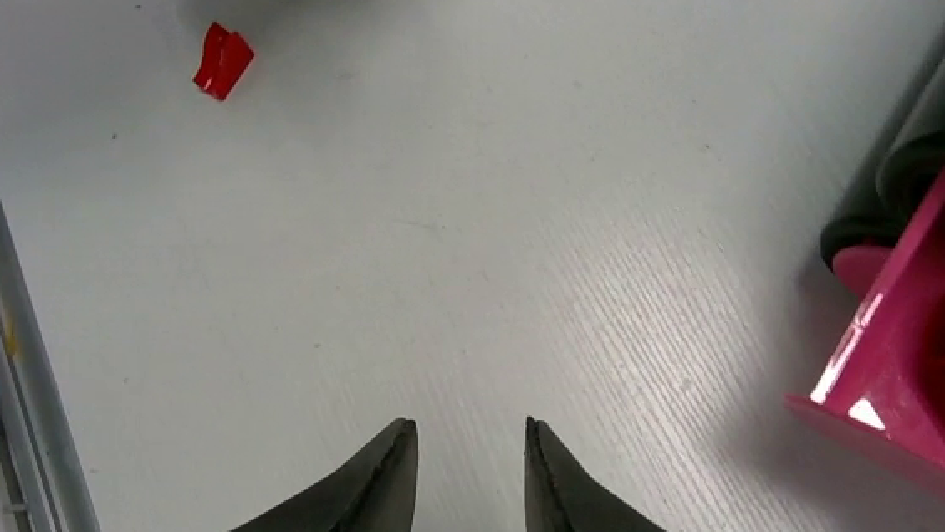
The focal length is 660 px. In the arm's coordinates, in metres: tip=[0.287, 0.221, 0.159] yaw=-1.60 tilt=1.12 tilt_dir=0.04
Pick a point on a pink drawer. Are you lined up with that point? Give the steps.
Pink drawer: at (907, 345)
Spot straight below the gripper: (524, 474)
Offset right in the image ≈ 0.126 m
Offset up in the image ≈ 0.035 m
Image right, in the arm's axes = (cos(yaw), sin(yaw)) = (cos(-1.60), sin(-1.60)) = (-0.029, -1.000)
Image up, in the arm's axes = (-sin(yaw), cos(yaw)) = (1.000, -0.029)
Move = offset right * image right + offset up * image up = 0.126 * (-0.029, -1.000) + 0.035 * (1.000, -0.029) = (0.031, -0.127) m
Target = tip + move = (0.287, 0.221) + (0.031, -0.127) = (0.318, 0.094) m
Length of the move = sqrt(0.031^2 + (-0.127)^2) = 0.131 m
Lined up (within 0.02 m)? 0.131 >= 0.02, so no
